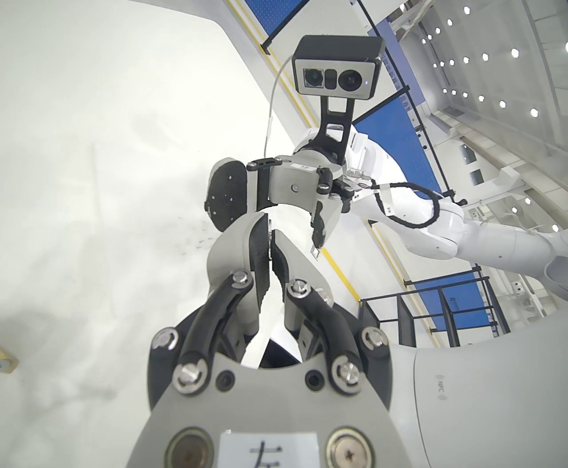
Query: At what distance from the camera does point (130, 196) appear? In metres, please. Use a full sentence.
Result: Relative to the camera, point (130, 196) sits at a depth of 0.25 meters.
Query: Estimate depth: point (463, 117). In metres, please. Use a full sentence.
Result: Seen from the camera, point (463, 117) lies at a depth of 4.73 meters.
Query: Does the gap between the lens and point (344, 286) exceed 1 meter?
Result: yes
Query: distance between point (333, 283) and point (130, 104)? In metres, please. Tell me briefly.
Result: The distance of point (333, 283) from point (130, 104) is about 2.04 meters.
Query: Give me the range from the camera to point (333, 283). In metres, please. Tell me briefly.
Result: Judging by eye, point (333, 283) is 2.05 meters from the camera.
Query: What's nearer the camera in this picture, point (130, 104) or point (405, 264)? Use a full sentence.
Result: Of the two, point (130, 104) and point (405, 264), the one nearest the camera is point (130, 104).
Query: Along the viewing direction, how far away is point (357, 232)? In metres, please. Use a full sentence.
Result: The distance from the camera to point (357, 232) comes out to 3.02 meters.
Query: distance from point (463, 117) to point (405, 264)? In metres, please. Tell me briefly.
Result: distance from point (463, 117) to point (405, 264) is roughly 4.00 meters
